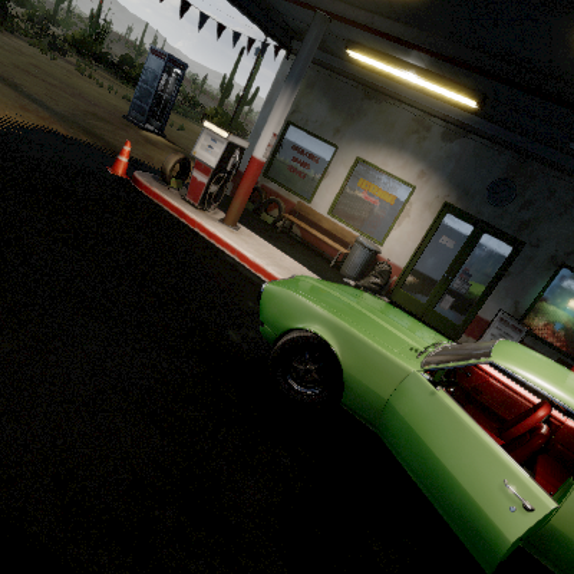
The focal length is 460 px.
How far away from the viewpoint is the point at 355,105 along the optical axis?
11.7 m

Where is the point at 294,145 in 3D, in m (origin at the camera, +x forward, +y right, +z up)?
(12.58, 0.21, 3.71)

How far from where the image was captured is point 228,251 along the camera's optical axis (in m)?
8.02

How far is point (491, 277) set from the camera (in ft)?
33.3

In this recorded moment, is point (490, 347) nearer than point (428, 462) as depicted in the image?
No

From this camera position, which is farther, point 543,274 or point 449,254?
point 449,254

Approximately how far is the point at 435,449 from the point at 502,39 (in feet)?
17.0

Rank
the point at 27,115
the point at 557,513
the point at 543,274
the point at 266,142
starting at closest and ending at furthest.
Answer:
the point at 557,513
the point at 266,142
the point at 543,274
the point at 27,115

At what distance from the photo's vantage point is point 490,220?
1009 centimetres

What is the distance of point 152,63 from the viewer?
16.9 metres

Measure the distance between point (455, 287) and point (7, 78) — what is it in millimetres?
13177

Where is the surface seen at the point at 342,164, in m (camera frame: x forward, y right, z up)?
(11.83, 1.39, 3.03)

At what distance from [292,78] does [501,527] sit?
24.8 feet

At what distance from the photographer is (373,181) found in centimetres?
1147

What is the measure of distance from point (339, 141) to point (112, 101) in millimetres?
13738

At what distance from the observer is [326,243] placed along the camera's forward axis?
39.5ft

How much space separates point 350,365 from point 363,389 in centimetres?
24

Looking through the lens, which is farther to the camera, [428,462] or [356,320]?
[356,320]

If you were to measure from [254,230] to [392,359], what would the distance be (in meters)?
7.44

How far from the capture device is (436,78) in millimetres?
8678

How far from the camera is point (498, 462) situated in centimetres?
302

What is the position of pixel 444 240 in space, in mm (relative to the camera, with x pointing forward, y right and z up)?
(10662, 3604, 1028)

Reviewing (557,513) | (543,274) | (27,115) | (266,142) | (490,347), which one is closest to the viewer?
(557,513)
